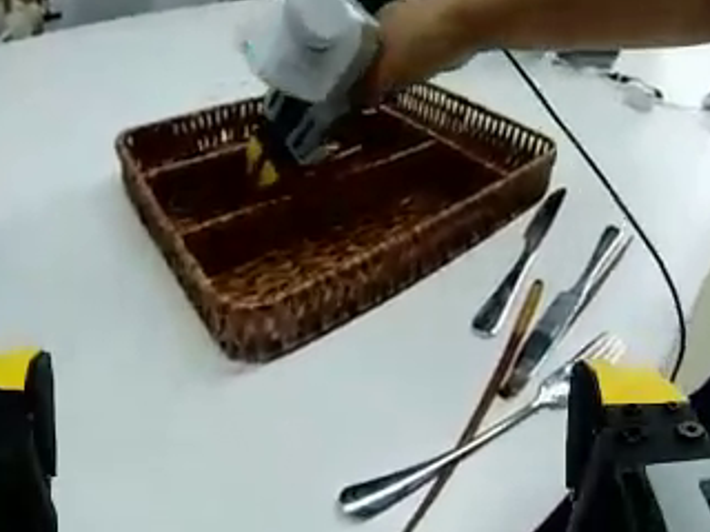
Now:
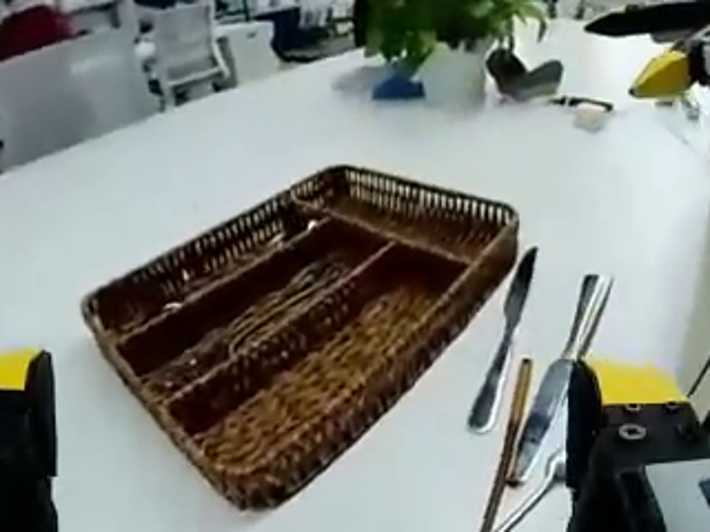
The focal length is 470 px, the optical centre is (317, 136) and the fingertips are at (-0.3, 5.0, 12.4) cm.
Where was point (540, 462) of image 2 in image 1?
[535, 380]
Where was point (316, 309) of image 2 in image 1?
[347, 180]
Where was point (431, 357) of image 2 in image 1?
[449, 256]
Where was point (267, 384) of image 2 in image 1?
[283, 246]
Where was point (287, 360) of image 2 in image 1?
[308, 226]
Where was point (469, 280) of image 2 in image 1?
[501, 190]
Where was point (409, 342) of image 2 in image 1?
[432, 228]
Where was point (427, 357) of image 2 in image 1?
[445, 255]
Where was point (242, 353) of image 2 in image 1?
[268, 203]
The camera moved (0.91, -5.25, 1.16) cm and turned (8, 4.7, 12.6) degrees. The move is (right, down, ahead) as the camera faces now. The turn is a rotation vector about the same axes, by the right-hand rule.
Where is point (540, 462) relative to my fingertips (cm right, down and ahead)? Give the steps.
Same point in image 1: (535, 380)
Lens distortion: too large to triangulate
Estimated depth ≈ 21.7 cm
Right of the camera ≈ 14.0 cm
Down from the camera ≈ 20.5 cm
Offset = (right, down, depth) - fingertips = (14.0, 20.5, 21.7) - (-0.3, 5.0, 12.4) = (14.3, 15.5, 9.3) cm
Between the fingers? no
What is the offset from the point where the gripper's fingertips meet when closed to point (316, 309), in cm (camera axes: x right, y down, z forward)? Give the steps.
Same point in image 1: (347, 180)
Lens distortion: too large to triangulate
Estimated depth ≈ 35.2 cm
Right of the camera ≈ -0.1 cm
Down from the camera ≈ 13.6 cm
Offset = (right, down, depth) - fingertips = (-0.1, 13.6, 35.2) - (-0.3, 5.0, 12.4) = (0.2, 8.6, 22.8) cm
Between the fingers? no
